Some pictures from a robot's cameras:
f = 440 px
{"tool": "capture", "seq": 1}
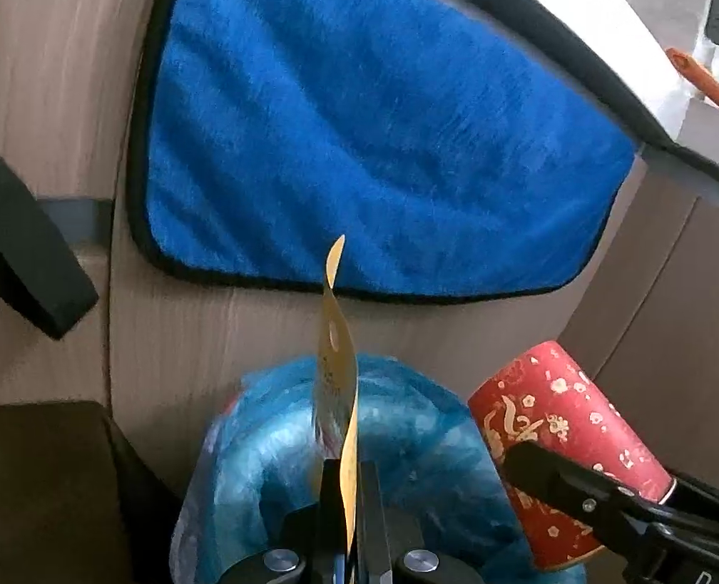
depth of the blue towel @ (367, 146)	20.3 centimetres
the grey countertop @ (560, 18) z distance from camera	19.7 centimetres
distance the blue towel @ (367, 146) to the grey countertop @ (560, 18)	14.3 centimetres
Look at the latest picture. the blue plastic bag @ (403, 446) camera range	29.2 centimetres
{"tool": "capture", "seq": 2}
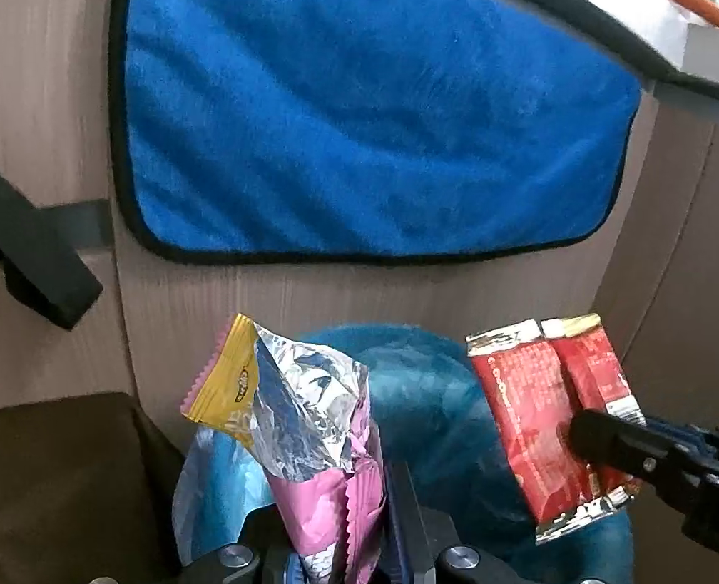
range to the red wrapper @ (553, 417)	16.0 centimetres
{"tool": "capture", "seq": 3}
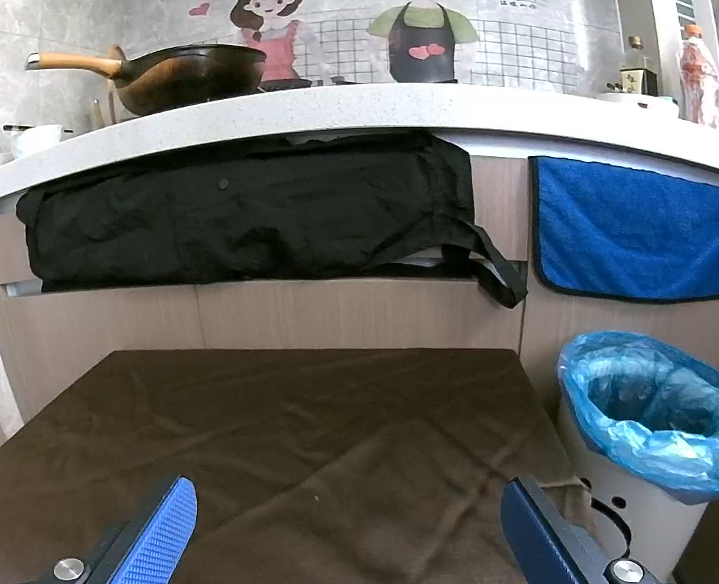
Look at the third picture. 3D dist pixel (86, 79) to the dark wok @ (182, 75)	47.7 centimetres
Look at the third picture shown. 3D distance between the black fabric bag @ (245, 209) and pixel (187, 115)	14.8 centimetres
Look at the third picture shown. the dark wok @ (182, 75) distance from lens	68.6 centimetres
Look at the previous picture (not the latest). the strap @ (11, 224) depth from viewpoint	14.2 centimetres
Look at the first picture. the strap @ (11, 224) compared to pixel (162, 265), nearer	the strap @ (11, 224)
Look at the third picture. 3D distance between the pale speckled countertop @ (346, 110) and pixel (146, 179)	28.2 centimetres
